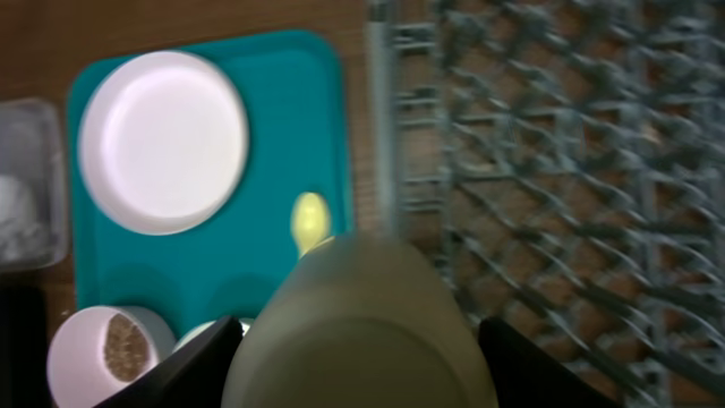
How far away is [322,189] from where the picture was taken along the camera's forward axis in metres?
0.362

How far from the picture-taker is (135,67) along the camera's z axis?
0.383m

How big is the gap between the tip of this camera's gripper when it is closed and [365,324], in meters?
0.029

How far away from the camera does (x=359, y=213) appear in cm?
35.7

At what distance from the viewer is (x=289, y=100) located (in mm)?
371

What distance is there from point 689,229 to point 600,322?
0.344 ft

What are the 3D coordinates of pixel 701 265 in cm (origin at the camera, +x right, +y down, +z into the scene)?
(28.1, 5.2, 29.8)

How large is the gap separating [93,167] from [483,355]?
17.21 inches

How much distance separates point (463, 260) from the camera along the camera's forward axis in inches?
13.26

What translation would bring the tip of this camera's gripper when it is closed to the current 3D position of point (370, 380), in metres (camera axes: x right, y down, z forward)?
(0.002, -0.002, -0.027)

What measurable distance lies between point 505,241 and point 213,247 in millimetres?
288

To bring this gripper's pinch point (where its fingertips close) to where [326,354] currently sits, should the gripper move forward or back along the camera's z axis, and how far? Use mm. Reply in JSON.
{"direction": "back", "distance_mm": 26}

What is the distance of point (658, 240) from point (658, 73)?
0.142 meters

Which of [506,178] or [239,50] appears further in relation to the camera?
[239,50]

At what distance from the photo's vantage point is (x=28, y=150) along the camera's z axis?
16.29 inches

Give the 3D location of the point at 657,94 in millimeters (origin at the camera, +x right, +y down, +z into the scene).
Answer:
(253, -91, 308)

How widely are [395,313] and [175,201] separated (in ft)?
1.223

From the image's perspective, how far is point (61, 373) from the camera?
1.167 feet

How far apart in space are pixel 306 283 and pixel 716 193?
37.5cm

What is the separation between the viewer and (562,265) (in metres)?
0.324

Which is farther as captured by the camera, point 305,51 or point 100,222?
point 100,222

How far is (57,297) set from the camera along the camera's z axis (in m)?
0.411

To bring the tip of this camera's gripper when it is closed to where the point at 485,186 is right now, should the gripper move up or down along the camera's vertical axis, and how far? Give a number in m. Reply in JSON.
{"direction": "up", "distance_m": 0.049}

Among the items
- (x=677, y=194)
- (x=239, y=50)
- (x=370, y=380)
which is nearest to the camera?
(x=370, y=380)

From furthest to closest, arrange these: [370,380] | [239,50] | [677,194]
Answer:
[239,50] → [677,194] → [370,380]

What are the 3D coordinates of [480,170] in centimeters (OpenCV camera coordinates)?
(11.1, -2.9, 33.4)
